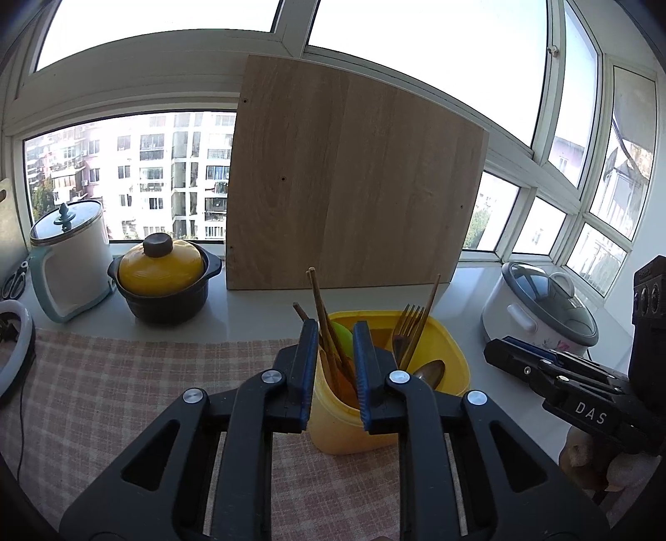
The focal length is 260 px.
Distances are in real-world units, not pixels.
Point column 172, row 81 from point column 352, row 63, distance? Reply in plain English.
I'd say 33.9 cm.
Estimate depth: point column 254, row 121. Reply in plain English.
Its depth is about 33.9 cm.
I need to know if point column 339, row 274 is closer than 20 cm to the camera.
No
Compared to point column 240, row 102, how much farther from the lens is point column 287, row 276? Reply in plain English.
About 15.5 cm further away.
